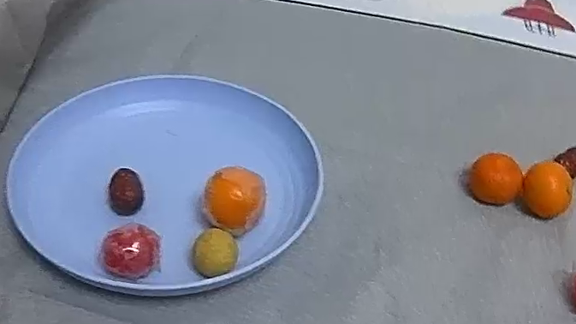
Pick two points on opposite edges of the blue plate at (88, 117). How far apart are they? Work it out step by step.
Real size ≈ 19.4 cm
Edges: (4, 186), (323, 186)
Apparent size = 323 − 4 = 319 px
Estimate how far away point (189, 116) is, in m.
0.45
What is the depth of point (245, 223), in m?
0.37
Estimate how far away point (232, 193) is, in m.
0.37
